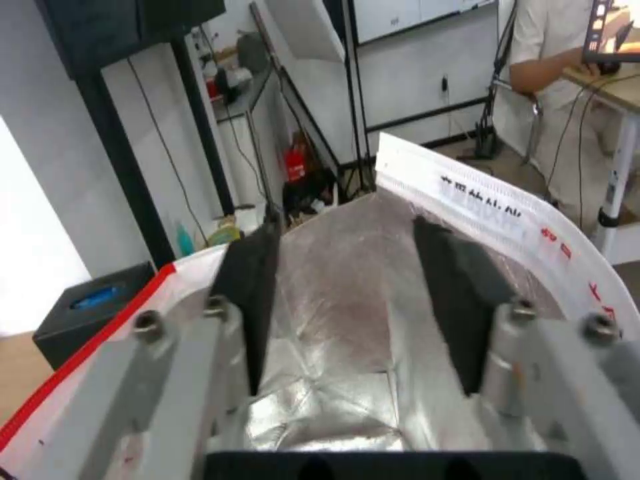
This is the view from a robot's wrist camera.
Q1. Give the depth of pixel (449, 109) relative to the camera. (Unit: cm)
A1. Around 266.1 cm

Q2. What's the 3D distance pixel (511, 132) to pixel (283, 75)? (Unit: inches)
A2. Around 61.9 in

